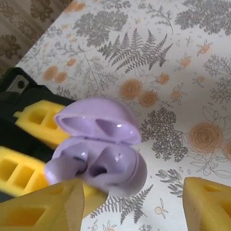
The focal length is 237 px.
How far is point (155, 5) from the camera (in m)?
0.47
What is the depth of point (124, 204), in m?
0.30
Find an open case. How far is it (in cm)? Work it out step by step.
Pixel: (99, 147)
Edges: (93, 186), (108, 99)
Span in the image = √((108 - 93)² + (186 - 99)²) = 88 px
Real span ≈ 4.0 cm
Distance from the camera = focal length · real span / span in the image = 237 · 4.0 / 88 = 10.8 cm
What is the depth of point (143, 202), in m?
0.29
